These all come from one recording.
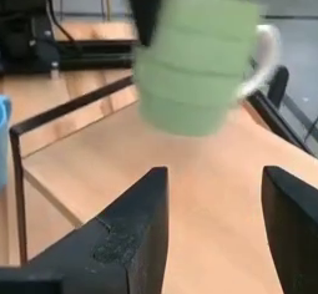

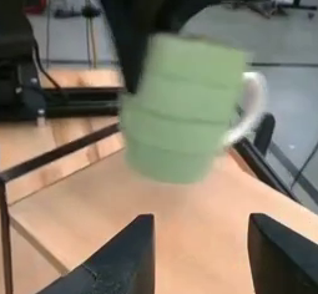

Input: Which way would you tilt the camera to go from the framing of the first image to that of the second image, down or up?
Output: Up
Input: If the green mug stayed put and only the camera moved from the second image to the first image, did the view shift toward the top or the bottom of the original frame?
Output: The bottom
